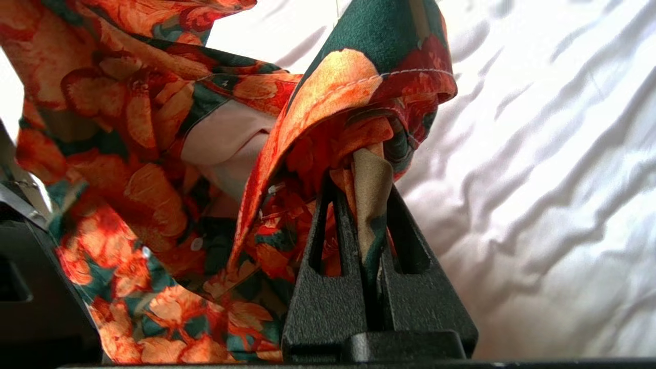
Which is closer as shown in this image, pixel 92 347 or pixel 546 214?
pixel 546 214

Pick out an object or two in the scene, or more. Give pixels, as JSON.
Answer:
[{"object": "shirt", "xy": [333, 92]}]

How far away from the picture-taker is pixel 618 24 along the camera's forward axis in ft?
0.947

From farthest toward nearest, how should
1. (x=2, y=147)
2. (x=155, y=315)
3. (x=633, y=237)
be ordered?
(x=2, y=147) → (x=155, y=315) → (x=633, y=237)

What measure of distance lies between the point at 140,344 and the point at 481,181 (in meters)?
0.386

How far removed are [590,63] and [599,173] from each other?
3.95 inches

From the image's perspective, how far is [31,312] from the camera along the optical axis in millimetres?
324

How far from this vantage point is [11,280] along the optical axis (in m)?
0.340

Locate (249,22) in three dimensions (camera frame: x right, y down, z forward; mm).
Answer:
(-93, -191, 382)

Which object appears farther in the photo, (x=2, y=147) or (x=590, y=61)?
(x=2, y=147)

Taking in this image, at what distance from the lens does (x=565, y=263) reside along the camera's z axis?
0.273 meters

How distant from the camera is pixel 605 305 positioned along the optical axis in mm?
261

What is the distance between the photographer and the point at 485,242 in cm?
29.2

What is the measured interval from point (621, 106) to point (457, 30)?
0.158 meters

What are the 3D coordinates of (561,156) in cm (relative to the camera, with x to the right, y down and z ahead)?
(20.4, -2.5, 28.6)

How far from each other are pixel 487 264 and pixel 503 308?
0.124 feet

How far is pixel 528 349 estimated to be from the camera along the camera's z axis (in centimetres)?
26.8

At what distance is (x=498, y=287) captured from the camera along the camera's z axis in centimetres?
28.2
